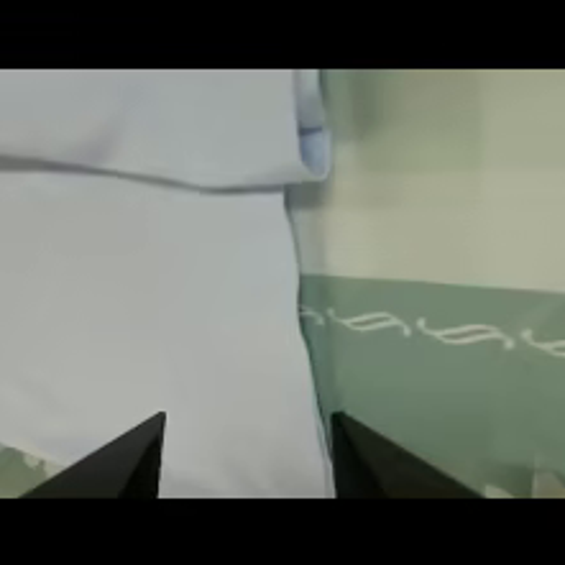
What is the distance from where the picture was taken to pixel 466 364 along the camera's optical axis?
0.221 m

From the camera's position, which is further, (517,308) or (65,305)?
(65,305)

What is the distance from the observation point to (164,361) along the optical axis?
0.296 m

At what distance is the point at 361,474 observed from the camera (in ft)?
0.539

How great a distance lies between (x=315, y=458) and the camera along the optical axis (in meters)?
0.279

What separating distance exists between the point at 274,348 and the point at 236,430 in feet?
0.204

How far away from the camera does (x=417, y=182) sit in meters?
0.199

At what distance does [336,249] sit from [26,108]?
149 mm

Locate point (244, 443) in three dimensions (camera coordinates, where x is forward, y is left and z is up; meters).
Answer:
(0.296, 0.020, -0.083)

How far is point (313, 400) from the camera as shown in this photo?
0.262 metres

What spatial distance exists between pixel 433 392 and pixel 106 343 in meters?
0.173

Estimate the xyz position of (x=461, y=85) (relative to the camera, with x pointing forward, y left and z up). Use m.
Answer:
(0.180, -0.052, 0.058)

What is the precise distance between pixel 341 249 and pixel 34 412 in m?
0.258

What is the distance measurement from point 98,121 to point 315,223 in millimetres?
100

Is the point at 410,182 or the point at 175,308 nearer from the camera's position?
the point at 410,182

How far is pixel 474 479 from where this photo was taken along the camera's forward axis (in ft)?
0.795

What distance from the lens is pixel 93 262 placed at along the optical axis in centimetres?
28.5

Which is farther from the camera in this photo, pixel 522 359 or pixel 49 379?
pixel 49 379

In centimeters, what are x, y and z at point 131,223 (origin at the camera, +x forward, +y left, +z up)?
(26.1, 6.8, 2.7)

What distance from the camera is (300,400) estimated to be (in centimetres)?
26.5

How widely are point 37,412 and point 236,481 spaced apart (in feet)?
0.494
